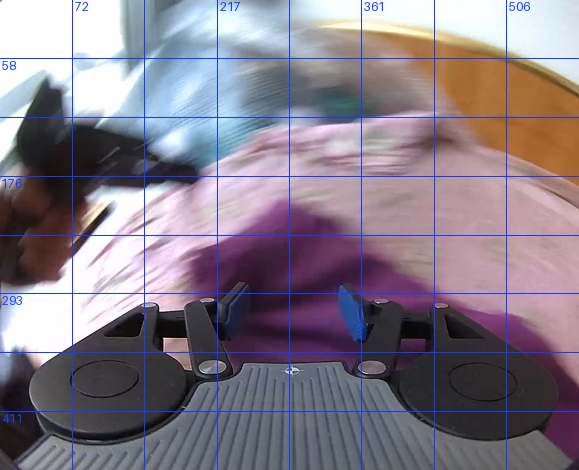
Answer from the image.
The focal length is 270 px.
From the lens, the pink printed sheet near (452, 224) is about 25.9 cm away.
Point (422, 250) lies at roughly 23.8 cm from the camera.
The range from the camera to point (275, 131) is 41.7 cm.
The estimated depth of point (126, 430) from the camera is 3.6 cm.
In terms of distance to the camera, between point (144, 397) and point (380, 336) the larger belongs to point (380, 336).
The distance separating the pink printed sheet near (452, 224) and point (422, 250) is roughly 6.1 cm.
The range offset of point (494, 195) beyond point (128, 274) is 5.4 cm.
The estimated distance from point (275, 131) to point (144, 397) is 42.8 cm.
